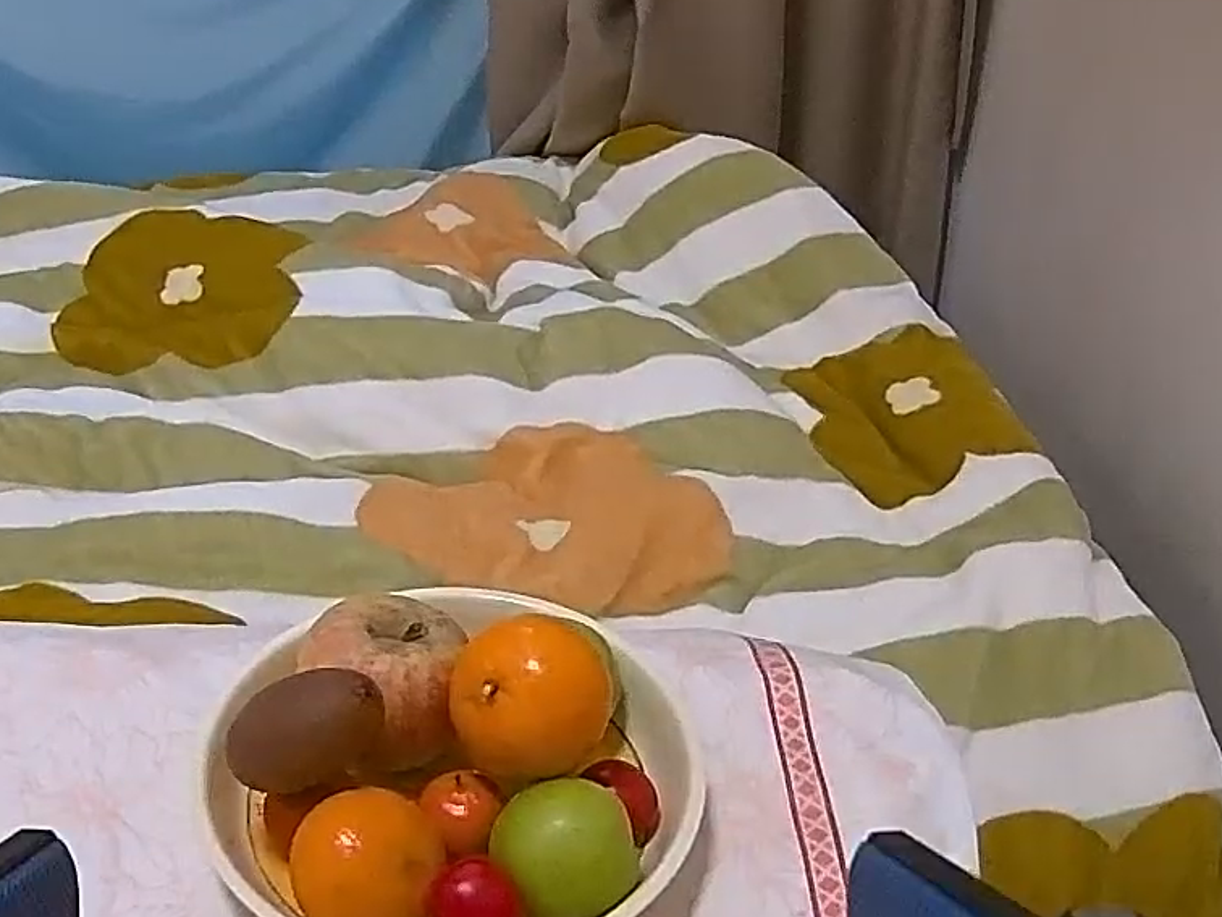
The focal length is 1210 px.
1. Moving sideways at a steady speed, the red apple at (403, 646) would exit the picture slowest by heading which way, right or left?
right
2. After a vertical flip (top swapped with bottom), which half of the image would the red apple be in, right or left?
left
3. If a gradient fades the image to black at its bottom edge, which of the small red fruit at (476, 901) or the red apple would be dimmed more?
the small red fruit
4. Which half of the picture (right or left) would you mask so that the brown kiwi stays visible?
right
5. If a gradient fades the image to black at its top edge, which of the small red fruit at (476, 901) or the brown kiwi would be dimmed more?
the brown kiwi
